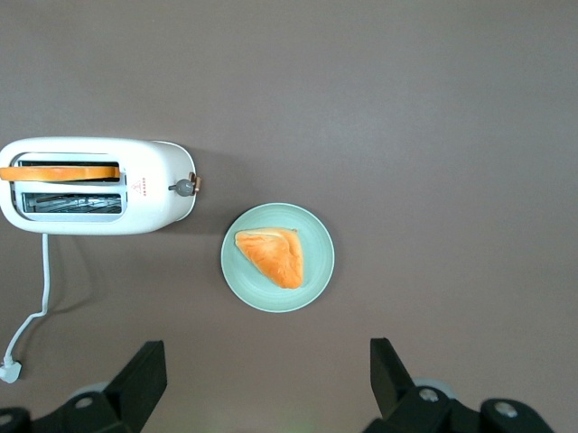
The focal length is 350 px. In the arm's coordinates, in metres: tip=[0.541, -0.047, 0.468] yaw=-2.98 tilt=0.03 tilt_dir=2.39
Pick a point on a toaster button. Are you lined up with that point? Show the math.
Toaster button: at (184, 188)
Spot straight below the gripper: (284, 209)
Offset right in the picture ≈ -0.135 m
Offset up in the picture ≈ 0.047 m
Picture right, in the arm's axes = (cos(yaw), sin(yaw)) = (cos(-2.98), sin(-2.98)) = (-0.987, -0.161)
Picture up, in the arm's axes = (-sin(yaw), cos(yaw)) = (0.161, -0.987)
Move = offset right × picture right + offset up × picture up = -0.135 × (-0.987, -0.161) + 0.047 × (0.161, -0.987) = (0.141, -0.025) m
Target = tip + move = (0.541, -0.047) + (0.141, -0.025) = (0.682, -0.072) m
Distance to move = √(0.141² + (-0.025)²) = 0.143 m
Lined up (within 0.02 m)? 0.143 ≥ 0.02, so no
